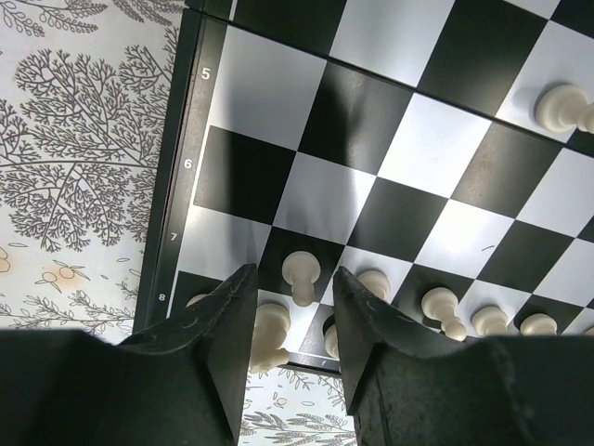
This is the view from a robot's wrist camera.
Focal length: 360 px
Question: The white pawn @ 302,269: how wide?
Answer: 0.5 inches.

